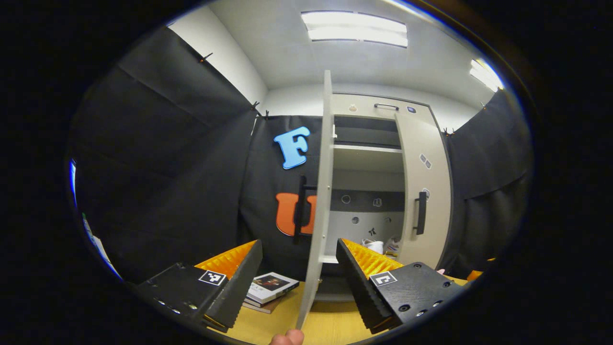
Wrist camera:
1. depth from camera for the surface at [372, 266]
82 mm.
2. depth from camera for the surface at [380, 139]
630 mm.
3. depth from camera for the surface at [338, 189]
686 mm.
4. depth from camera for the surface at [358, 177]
686 mm.
